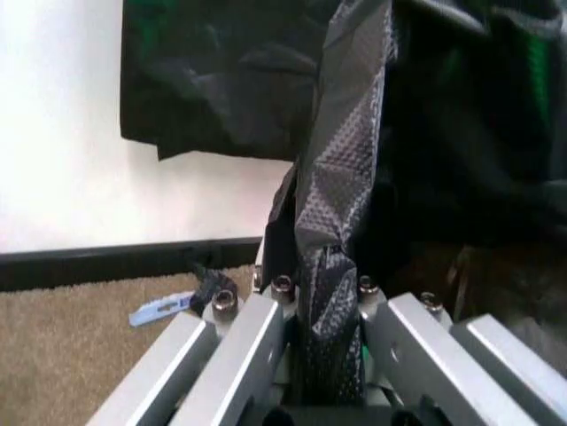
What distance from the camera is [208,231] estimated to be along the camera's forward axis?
1.607 feet

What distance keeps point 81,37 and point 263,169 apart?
263 millimetres

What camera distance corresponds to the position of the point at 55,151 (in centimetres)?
32.9

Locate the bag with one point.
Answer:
(341, 195)

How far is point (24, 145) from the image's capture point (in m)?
0.314

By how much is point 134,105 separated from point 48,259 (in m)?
0.240

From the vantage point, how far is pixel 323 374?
8.7cm

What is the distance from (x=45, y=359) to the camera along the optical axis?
1.183 ft

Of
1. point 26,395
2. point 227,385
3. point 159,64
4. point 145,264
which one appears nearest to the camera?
point 227,385

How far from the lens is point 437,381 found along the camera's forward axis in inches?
2.61

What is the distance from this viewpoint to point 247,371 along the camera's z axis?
68mm

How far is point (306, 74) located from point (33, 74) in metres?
0.282

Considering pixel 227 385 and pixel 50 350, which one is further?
pixel 50 350

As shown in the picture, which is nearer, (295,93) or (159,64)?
(159,64)

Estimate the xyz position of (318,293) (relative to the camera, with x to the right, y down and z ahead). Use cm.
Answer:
(1.1, 1.8, 8.9)

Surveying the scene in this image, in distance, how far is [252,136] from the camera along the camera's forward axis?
1.141ft

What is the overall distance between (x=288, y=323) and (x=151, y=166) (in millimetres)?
353

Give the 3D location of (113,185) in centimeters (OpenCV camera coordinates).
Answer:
(-22.7, -2.9, 38.0)
